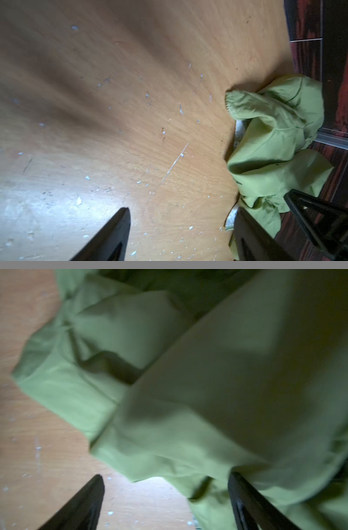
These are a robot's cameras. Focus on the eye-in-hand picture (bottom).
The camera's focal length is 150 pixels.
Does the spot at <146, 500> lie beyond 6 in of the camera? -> yes
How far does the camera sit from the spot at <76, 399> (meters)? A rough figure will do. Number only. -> 0.13
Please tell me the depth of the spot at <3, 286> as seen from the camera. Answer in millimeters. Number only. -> 162
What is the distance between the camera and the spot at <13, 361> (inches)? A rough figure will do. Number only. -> 7
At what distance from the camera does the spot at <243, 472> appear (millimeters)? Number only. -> 95
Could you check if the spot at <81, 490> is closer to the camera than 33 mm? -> no
